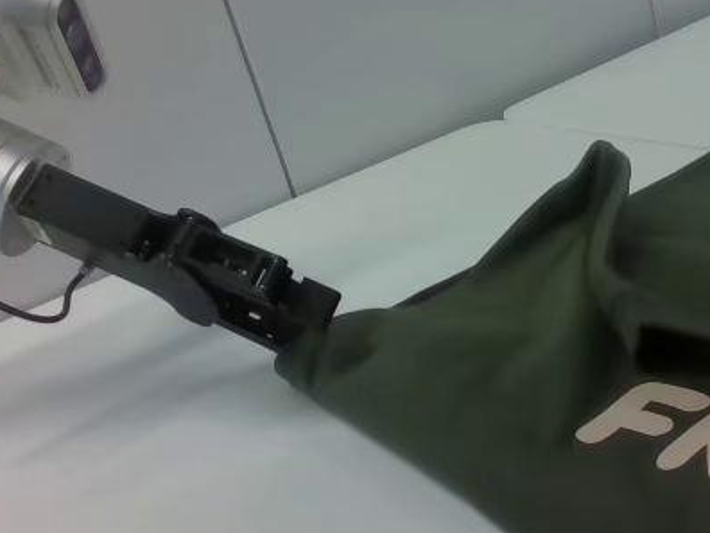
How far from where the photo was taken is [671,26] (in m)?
0.991

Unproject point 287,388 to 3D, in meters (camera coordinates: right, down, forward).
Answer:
(-0.033, 0.061, 0.554)

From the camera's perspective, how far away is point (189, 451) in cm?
52.6

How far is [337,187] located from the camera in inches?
33.74

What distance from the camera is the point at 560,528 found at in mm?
362

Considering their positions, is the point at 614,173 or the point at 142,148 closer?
the point at 614,173

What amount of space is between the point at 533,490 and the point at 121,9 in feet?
1.736

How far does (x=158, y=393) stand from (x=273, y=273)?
12.3 centimetres

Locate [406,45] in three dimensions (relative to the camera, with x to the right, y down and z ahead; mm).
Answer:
(42, -181, 884)

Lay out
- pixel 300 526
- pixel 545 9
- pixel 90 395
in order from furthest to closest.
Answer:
1. pixel 545 9
2. pixel 90 395
3. pixel 300 526

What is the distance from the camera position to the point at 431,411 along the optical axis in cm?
46.8

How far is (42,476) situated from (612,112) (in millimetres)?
486

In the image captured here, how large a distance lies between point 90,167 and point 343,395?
1.223 feet

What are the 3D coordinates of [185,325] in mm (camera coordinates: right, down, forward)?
(-103, 36, 681)

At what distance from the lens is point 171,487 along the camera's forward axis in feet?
1.644

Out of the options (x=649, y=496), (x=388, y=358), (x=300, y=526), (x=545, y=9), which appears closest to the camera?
(x=649, y=496)

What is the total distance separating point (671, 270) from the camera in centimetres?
51.5

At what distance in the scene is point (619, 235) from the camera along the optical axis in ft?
1.862

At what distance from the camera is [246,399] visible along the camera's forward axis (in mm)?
559

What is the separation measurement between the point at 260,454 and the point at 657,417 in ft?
0.604

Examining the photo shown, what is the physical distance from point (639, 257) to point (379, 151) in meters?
0.387

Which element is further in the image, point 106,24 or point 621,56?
point 621,56

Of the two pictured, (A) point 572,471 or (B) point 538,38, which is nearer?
(A) point 572,471
